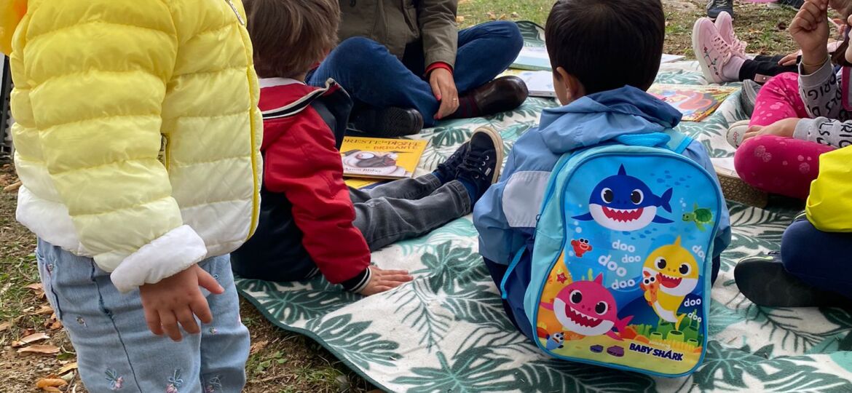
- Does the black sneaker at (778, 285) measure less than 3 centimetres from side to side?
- no
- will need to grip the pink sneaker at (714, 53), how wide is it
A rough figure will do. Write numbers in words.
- eight centimetres
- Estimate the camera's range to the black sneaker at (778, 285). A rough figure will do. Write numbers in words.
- one hundred seventy-nine centimetres
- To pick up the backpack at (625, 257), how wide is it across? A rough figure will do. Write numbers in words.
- twenty-five centimetres
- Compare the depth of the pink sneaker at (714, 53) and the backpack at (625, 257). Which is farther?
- the pink sneaker
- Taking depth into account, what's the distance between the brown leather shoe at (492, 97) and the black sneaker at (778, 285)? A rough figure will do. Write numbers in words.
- ninety-two centimetres
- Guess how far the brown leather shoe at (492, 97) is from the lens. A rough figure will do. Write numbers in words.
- two hundred fifty-six centimetres
